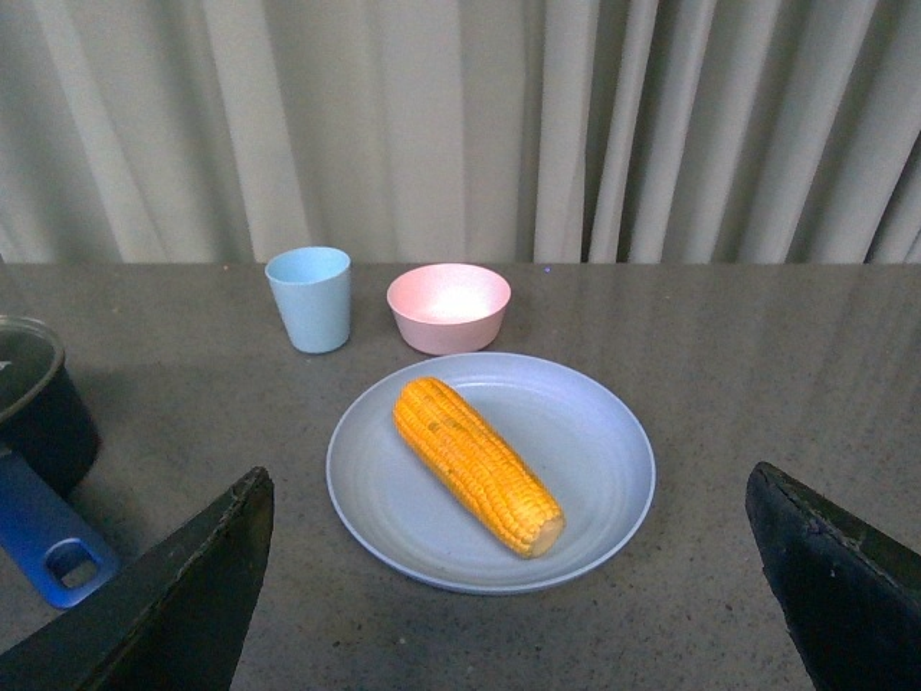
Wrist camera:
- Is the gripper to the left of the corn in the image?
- No
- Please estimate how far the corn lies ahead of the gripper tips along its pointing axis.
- 229 mm
